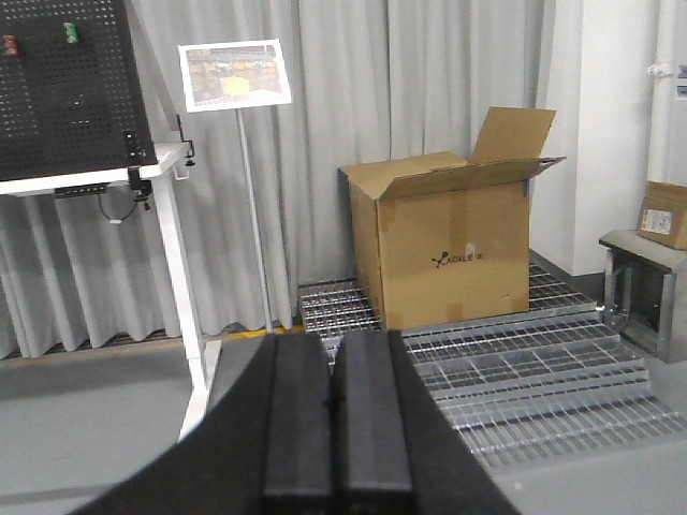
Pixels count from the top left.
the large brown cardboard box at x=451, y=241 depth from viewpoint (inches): 65
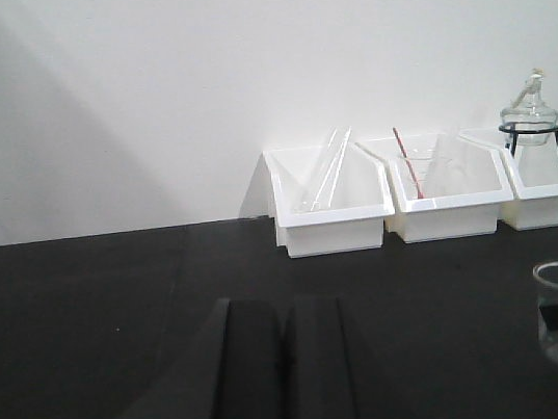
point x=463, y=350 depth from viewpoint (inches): 18
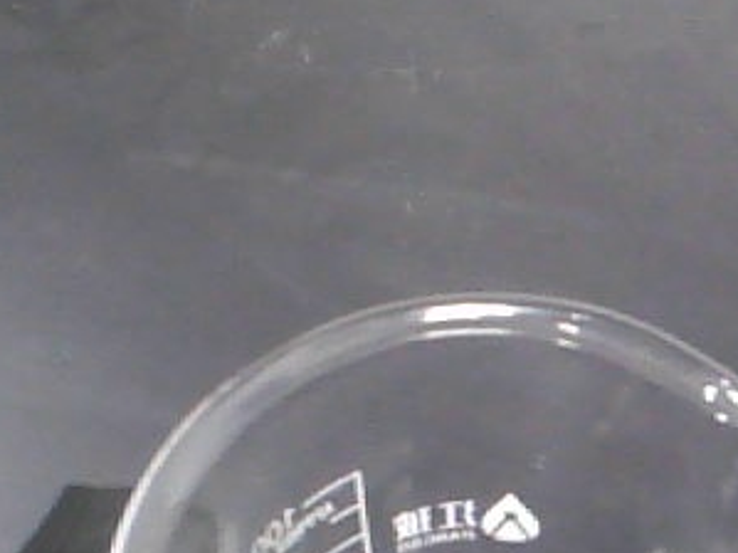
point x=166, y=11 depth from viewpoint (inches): 13
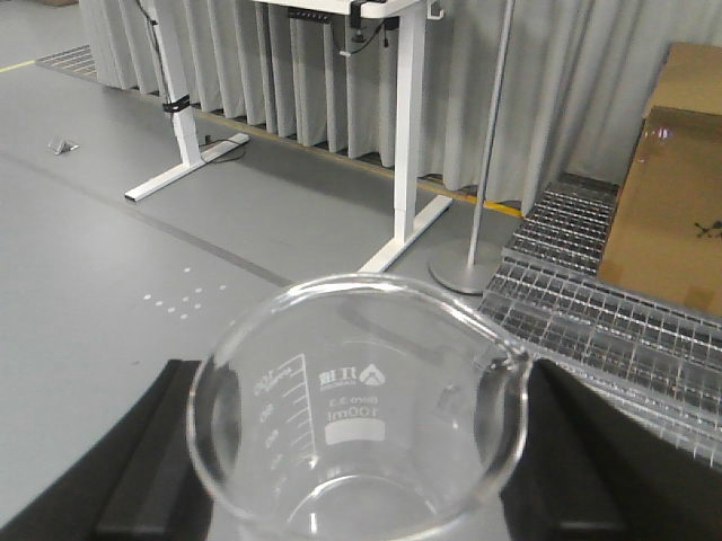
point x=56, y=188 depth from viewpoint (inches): 90
